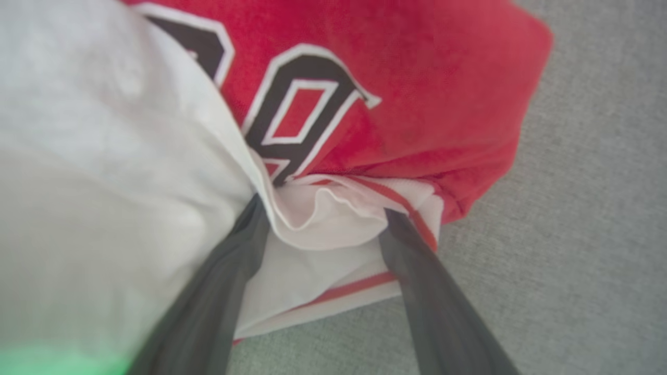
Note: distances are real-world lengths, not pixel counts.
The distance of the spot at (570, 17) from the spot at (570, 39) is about 0.8 centimetres.
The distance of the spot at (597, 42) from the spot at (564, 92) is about 2.0 centimetres.
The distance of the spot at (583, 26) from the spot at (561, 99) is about 2.7 centimetres.
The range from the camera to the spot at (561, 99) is 8.5 centimetres.
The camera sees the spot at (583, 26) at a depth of 8.2 centimetres.
